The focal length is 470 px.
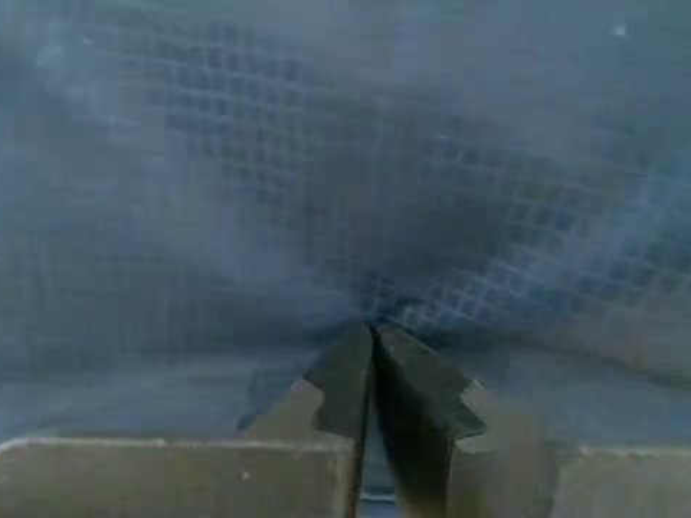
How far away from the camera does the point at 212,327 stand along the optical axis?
10.8cm

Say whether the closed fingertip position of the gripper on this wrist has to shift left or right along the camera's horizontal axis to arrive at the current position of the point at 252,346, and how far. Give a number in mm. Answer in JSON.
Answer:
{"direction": "left", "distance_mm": 29}

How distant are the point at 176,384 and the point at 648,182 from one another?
11.3 centimetres

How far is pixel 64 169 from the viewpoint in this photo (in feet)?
0.314

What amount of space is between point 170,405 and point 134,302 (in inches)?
1.03

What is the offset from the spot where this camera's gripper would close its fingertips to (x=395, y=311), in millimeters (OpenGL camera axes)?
(5, 8, -1)

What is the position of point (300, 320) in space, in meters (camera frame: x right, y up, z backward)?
(-0.011, -0.014, -0.109)

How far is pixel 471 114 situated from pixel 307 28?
3.5 centimetres

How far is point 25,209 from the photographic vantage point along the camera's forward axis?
0.097 meters

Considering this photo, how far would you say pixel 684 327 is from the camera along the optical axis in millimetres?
102

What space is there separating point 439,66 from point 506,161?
0.023 meters

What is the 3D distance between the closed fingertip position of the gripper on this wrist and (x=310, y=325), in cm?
1.5

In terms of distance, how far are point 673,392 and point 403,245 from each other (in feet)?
0.232

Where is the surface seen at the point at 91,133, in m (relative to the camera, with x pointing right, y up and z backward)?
(-0.053, 0.026, -0.094)

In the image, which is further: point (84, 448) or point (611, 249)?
point (611, 249)

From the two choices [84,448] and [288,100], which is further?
[288,100]

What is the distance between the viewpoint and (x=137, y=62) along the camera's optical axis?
0.089 meters

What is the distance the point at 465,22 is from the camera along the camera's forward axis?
86 millimetres

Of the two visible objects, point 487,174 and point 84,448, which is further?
point 487,174

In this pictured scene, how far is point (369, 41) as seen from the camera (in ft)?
0.280

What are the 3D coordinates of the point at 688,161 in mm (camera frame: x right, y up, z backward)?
(66, 19, -92)

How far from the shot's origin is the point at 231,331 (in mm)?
109

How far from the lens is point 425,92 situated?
0.291 ft

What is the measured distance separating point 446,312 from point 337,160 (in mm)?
43
